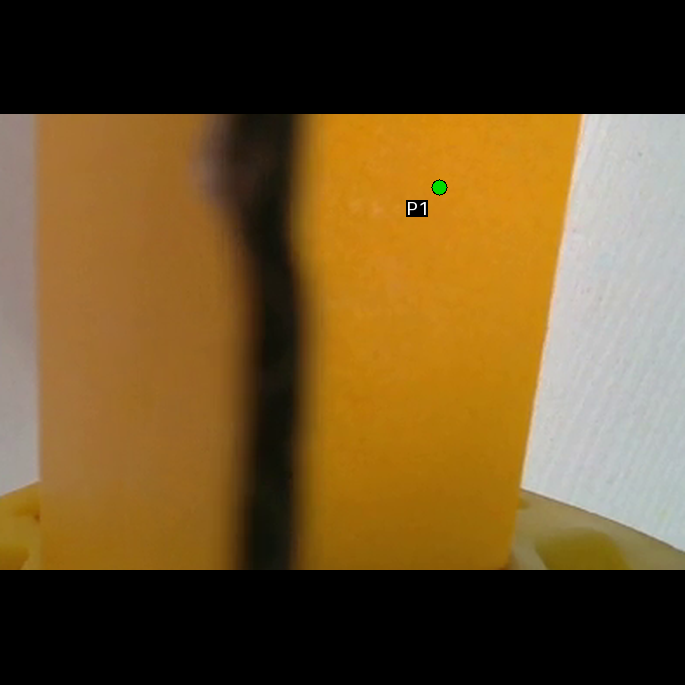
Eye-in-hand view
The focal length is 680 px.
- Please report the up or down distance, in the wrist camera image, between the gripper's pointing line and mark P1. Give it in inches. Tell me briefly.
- Estimate: 2.1 inches up.
